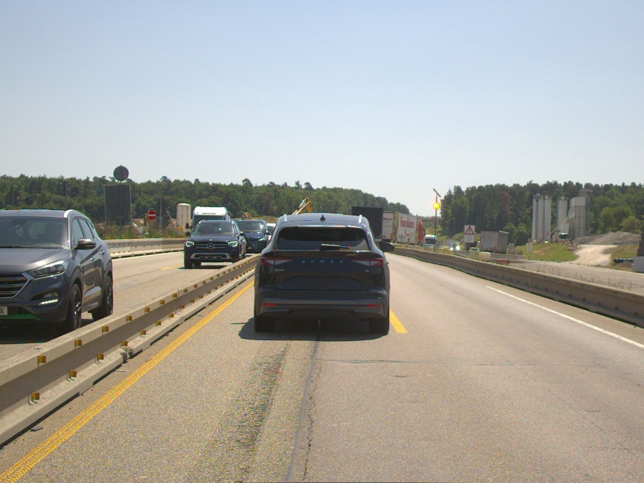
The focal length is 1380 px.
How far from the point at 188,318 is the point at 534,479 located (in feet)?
38.3

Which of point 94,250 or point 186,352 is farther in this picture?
point 94,250

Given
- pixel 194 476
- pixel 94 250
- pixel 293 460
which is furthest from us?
pixel 94 250

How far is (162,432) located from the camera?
10.0 meters

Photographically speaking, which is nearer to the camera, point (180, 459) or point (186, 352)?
point (180, 459)

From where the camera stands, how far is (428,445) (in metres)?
9.44

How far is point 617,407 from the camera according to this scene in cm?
1146

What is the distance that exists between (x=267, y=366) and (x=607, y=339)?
6621 millimetres

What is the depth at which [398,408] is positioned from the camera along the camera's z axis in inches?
446

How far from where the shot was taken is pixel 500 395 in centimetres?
1231

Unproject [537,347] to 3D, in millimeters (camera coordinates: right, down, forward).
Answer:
(2614, 1274, 16686)

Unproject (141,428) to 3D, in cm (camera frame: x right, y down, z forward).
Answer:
(-131, 136, 1007)

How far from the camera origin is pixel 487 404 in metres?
11.6

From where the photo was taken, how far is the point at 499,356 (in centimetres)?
1588

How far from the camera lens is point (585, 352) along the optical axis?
16.6m

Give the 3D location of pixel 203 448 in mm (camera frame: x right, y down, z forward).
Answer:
(-783, 1362, 9124)

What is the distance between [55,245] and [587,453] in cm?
1067

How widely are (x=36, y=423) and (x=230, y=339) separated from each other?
25.7 ft

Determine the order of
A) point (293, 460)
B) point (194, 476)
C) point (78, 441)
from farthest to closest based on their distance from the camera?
1. point (78, 441)
2. point (293, 460)
3. point (194, 476)

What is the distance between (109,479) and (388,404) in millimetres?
3861

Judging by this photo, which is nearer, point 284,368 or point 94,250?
point 284,368

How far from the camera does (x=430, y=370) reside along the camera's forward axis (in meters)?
14.2

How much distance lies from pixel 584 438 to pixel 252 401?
9.83 ft
